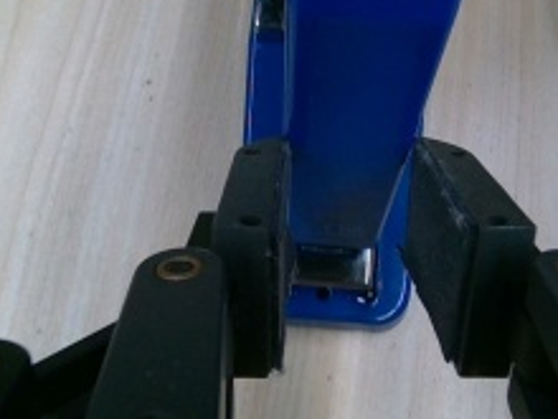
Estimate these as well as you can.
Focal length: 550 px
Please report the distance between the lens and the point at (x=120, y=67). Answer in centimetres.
18.2 centimetres
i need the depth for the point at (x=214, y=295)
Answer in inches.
2.7 inches
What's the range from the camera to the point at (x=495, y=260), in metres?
0.073 metres
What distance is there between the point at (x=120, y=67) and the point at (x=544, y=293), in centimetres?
15.4 centimetres
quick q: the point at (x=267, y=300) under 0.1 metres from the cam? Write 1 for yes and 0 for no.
1
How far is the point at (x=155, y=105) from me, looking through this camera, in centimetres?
17.8 centimetres
